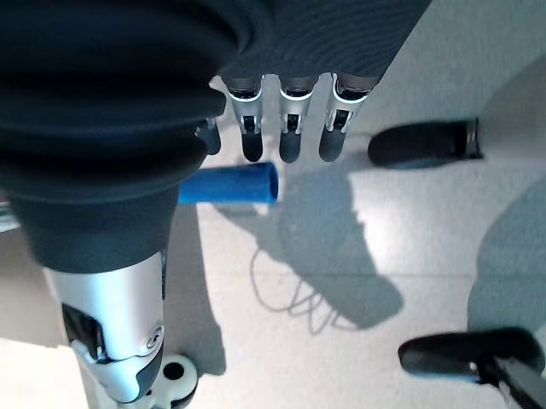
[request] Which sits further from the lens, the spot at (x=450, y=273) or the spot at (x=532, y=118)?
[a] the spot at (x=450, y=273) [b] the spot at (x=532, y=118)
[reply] a
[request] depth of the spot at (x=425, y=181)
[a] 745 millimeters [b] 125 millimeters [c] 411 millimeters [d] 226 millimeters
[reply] c
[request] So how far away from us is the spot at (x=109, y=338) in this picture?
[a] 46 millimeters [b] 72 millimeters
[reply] b
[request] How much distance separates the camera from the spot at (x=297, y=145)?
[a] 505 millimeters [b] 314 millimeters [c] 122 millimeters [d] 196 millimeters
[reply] d
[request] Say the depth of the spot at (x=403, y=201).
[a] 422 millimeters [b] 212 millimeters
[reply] a
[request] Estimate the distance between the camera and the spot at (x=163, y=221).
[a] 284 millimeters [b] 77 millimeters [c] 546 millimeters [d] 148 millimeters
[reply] b
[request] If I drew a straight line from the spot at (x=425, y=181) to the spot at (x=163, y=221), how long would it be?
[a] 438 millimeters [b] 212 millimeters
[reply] a
